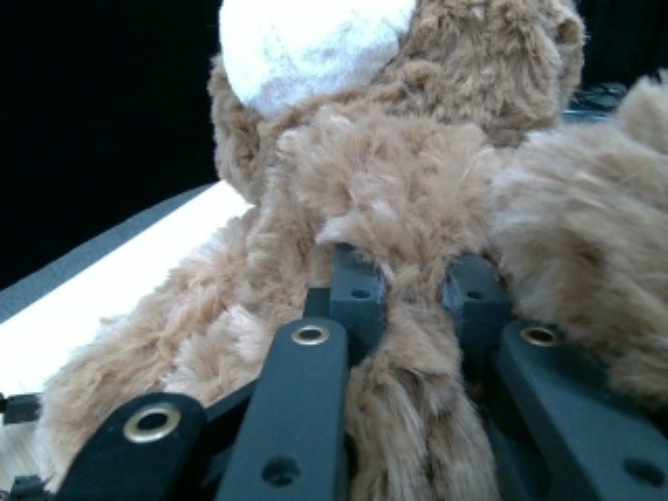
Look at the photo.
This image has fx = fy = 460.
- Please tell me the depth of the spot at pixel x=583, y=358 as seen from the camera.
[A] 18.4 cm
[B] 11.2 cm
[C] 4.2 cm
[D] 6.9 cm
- [D] 6.9 cm
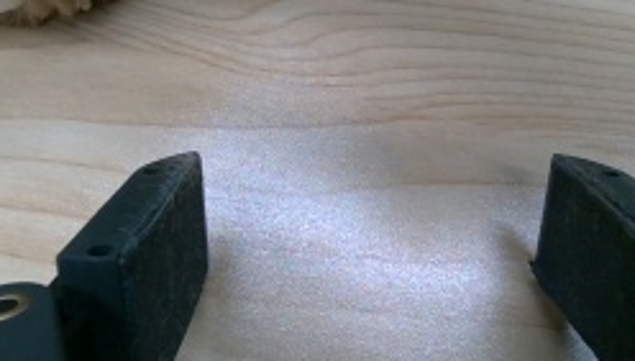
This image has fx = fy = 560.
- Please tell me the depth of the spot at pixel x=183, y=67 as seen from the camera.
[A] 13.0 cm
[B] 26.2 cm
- [A] 13.0 cm
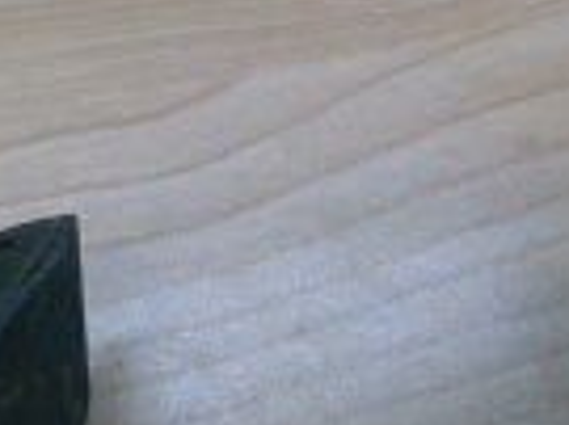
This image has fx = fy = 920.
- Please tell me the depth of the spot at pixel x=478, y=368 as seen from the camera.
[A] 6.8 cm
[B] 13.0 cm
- [B] 13.0 cm
